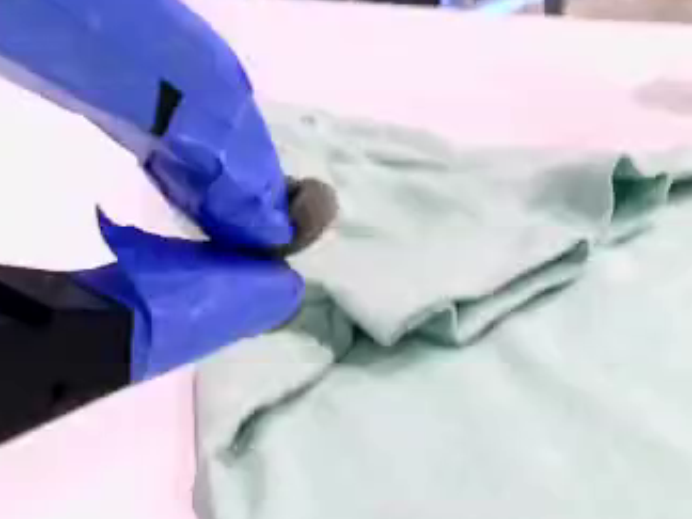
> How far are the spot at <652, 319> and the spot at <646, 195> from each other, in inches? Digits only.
3.2
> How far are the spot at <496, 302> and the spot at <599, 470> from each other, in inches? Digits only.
2.8
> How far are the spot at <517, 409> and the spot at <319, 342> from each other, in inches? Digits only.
2.2
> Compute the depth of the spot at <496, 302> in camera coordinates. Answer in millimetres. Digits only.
243
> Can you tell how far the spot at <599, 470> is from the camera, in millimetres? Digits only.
181
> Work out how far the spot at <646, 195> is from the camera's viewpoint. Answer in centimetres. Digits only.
30.3
